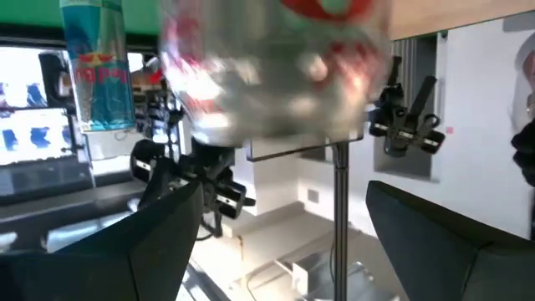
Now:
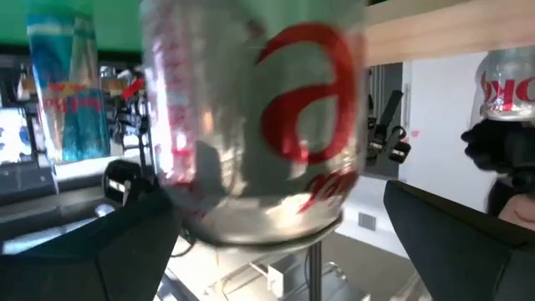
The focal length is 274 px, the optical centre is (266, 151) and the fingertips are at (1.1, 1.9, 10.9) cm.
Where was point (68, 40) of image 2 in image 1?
[96, 10]
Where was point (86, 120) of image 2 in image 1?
[113, 91]
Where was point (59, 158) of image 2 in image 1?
[88, 128]
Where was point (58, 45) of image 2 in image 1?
[86, 17]
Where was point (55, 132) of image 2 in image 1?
[84, 102]
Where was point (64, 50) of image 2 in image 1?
[92, 21]
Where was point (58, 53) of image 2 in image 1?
[87, 25]
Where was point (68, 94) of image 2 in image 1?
[96, 65]
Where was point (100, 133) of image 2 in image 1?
[127, 105]
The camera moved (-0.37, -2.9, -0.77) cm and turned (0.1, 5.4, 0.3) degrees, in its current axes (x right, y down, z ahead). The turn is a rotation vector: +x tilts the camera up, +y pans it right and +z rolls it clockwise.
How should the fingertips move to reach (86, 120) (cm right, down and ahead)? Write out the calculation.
In image 1: (113, 91)
Lens distortion: small
Corrected for the turn = (113, 91) rotated by (-0.1, -5.4, -0.3) degrees = (77, 89)
Parallax in y = 89 - 120 = -31 px
Pixels from centre = 89 - 151 = -62 px
Depth = (focal length * move down - pixels from centre * move ahead) / parallax = (274 * (-2.9) - (-62) * (-0.77)) / (-31) = (-794.6 - 47.74) / (-31) = -842.34 / (-31) = 27.2 cm
Right of the camera ~ -18.1 cm
Down from the camera ~ -3.1 cm
Offset = (right, down, depth) - fingertips = (-18.1, -3.1, 27.2) - (1.1, 1.9, 10.9) = (-19.2, -5.0, 16.3) cm
Would the fingertips close on that exact spot? no
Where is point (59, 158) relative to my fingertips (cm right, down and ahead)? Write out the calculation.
In image 1: (88, 128)
Lens distortion: small
Corrected for the turn = (88, 128) rotated by (-0.1, -5.4, -0.3) degrees = (49, 128)
Parallax in y = 128 - 158 = -30 px
Pixels from centre = 128 - 151 = -23 px
Depth = (focal length * move down - pixels from centre * move ahead) / parallax = (274 * (-2.9) - (-23) * (-0.77)) / (-30) = (-794.6 - 17.71) / (-30) = -812.31 / (-30) = 27.1 cm
Right of the camera ~ -20.8 cm
Down from the camera ~ 0.7 cm
Offset = (right, down, depth) - fingertips = (-20.8, 0.7, 27.1) - (1.1, 1.9, 10.9) = (-21.9, -1.2, 16.2) cm
Would the fingertips close on that exact spot? no
